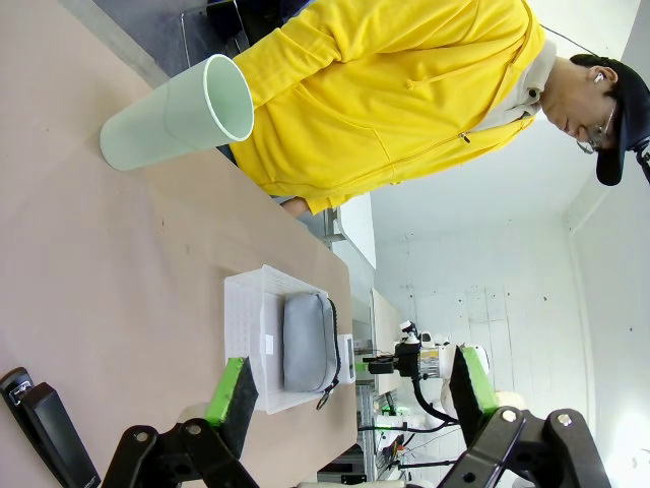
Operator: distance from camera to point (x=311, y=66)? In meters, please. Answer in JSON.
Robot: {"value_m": 0.570}
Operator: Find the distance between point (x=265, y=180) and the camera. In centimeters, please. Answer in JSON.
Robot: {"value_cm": 78.7}
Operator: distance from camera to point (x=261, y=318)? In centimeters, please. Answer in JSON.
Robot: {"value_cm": 50.3}
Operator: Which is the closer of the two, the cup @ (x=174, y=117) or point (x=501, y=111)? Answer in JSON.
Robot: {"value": "cup @ (x=174, y=117)"}
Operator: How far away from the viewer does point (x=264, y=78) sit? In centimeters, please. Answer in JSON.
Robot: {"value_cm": 58.4}
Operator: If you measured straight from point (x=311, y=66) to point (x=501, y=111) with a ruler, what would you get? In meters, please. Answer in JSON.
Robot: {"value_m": 0.366}
